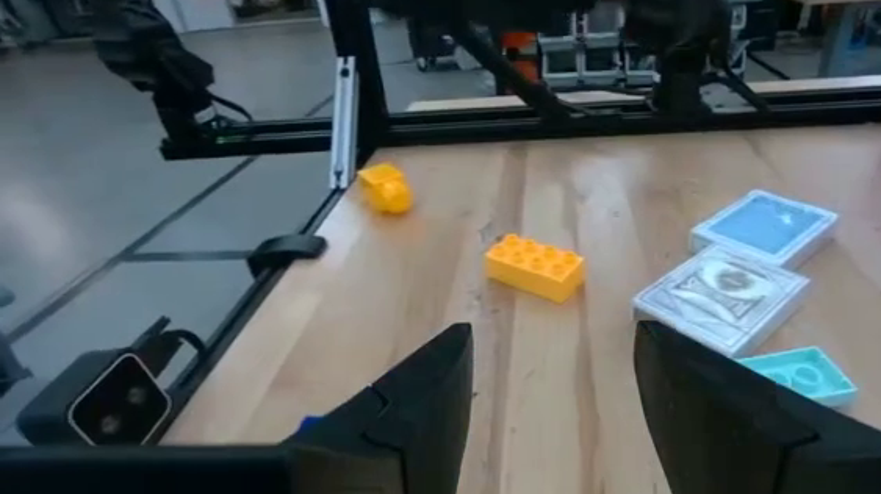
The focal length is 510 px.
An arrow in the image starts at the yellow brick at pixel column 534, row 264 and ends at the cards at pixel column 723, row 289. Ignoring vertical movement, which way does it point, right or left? right
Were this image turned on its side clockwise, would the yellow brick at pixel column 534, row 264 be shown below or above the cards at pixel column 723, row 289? above
